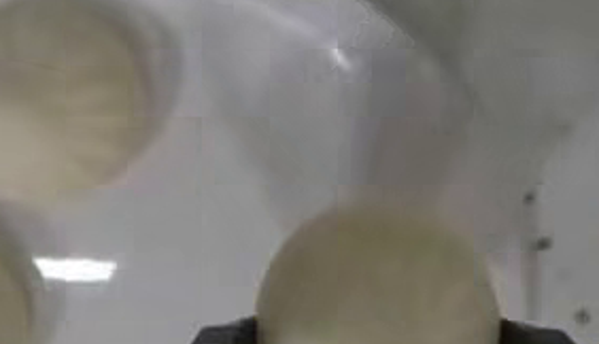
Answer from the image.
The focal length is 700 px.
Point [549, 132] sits 12.3 inches from the camera.
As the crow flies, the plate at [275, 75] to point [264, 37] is 0.6 inches.
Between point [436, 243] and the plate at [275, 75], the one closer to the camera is point [436, 243].
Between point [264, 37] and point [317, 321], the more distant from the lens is point [264, 37].
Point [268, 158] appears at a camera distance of 11.8 inches.
